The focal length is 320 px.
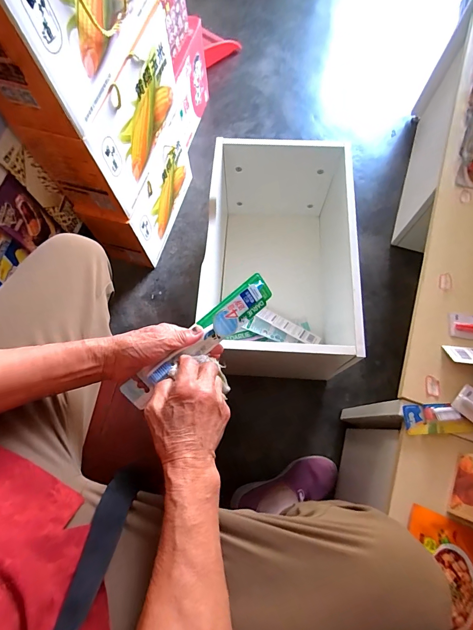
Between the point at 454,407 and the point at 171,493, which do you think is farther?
the point at 454,407

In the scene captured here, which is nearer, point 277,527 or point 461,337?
point 277,527

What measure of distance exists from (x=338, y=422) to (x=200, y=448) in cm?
54.5

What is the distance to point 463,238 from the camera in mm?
557

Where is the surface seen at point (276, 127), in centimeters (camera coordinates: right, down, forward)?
(13.0, -61.0, 104.5)

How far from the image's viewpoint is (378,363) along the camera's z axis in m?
0.812

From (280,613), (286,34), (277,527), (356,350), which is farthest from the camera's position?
(286,34)

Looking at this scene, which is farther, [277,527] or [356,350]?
[356,350]

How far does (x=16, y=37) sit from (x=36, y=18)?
35 mm

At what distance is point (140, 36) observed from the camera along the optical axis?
1.829 ft

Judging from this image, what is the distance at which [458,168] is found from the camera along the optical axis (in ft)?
1.923

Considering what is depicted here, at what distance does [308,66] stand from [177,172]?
0.650 meters

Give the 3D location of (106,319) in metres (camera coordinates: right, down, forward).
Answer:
(-0.193, 0.007, 0.475)

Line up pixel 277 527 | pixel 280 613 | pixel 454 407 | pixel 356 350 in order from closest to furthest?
pixel 280 613 → pixel 277 527 → pixel 454 407 → pixel 356 350

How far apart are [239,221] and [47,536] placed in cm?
82.6

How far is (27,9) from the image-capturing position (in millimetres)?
366

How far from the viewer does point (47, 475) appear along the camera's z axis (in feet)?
1.083

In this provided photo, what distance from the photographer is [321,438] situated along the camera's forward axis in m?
0.760

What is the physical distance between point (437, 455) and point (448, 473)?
0.026 meters

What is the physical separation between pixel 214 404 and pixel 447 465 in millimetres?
351

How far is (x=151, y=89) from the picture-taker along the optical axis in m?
0.638

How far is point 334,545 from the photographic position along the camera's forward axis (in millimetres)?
286

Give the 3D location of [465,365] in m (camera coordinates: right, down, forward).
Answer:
(0.334, 0.074, 0.468)
